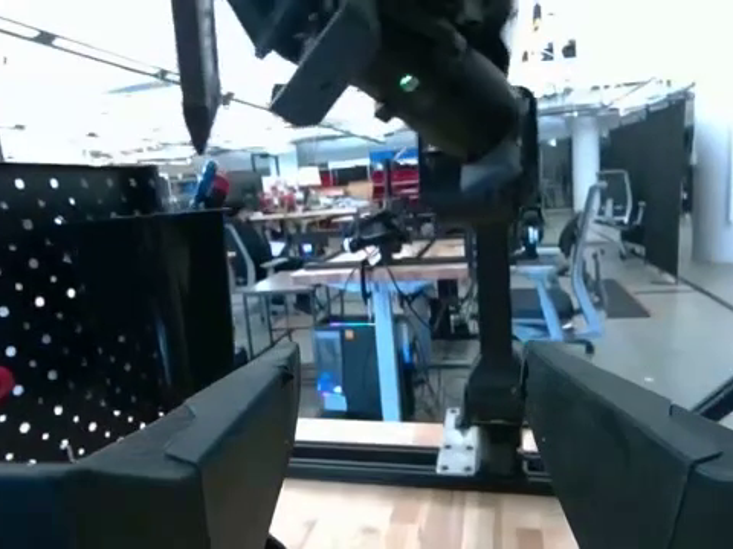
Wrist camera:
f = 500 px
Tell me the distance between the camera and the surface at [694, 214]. 4.83 metres
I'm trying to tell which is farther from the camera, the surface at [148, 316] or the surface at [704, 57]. the surface at [704, 57]
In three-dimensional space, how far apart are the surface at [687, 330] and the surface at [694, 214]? 1.88 metres
